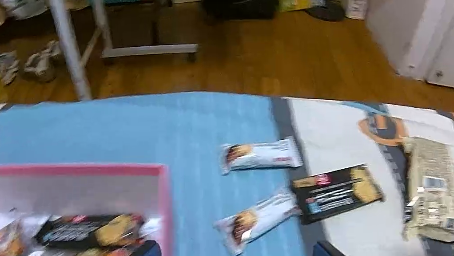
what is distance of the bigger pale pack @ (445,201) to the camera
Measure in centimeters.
Roughly 37.2 centimeters.

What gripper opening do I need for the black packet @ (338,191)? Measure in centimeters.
Close to 5.5 centimeters.

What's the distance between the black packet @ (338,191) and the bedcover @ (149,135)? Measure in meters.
Roughly 0.271 meters in a straight line.

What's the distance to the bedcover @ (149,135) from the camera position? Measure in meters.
That's 0.467 meters.

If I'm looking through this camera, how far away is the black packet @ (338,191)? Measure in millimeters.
It's roughly 398 millimeters from the lens.

